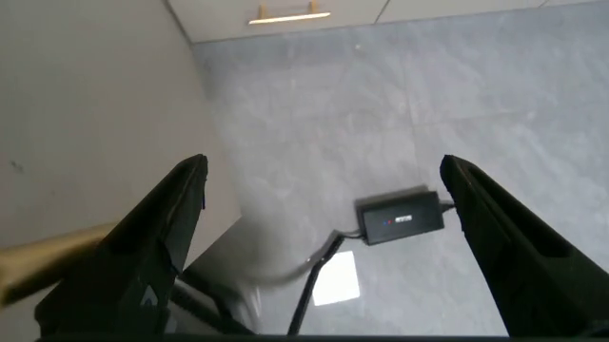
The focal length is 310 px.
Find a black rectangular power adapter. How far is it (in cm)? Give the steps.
Location: (394, 218)
Edge pixels: (359, 225), (444, 209)
Apparent size = √((444 - 359)² + (225 - 209)²) = 86 px
Real size ≈ 21.2 cm
Depth = focal length × real size / apparent size = 310 × 21.2 / 86 = 76.4 cm
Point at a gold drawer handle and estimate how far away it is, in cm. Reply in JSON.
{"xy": [314, 14], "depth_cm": 62.1}
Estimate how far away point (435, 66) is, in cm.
83.2
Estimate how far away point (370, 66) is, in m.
0.811
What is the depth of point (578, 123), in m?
0.868
